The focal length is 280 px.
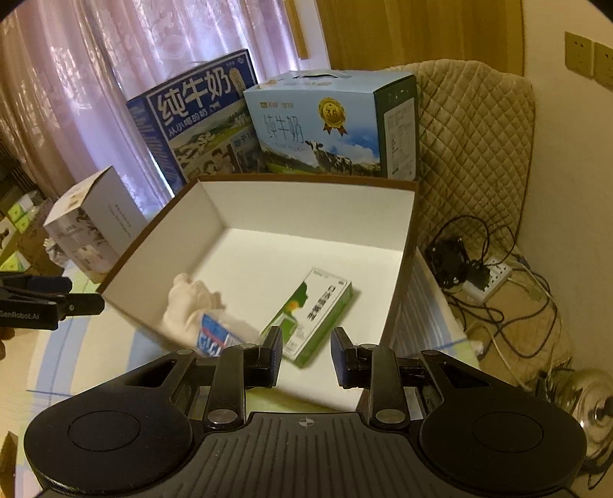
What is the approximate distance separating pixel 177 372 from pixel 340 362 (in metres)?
0.058

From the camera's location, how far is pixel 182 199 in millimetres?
407

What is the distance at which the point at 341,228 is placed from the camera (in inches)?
15.39

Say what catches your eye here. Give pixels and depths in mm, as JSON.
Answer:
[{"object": "quilted chair", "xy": [471, 142], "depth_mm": 519}, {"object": "power strip", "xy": [494, 276], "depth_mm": 631}, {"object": "crumpled white cloth", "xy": [192, 303], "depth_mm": 342}]

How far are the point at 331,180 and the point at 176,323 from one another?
26.8cm

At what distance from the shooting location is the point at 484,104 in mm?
461

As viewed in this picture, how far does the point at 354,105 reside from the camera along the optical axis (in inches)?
12.59

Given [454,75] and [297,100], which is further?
[454,75]

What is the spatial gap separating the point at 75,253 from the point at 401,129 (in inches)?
24.05

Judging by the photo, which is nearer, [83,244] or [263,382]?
[263,382]

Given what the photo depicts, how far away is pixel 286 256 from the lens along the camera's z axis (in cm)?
42.4

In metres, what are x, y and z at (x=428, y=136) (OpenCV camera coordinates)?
(0.249, -0.261, 0.503)

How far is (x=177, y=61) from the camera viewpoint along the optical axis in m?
0.984

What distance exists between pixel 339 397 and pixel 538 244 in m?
0.719

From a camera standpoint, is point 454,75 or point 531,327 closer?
point 454,75

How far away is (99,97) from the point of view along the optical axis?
97.6cm

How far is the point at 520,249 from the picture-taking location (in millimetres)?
691

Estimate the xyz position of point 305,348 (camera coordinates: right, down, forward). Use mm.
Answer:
(0, 87, 294)
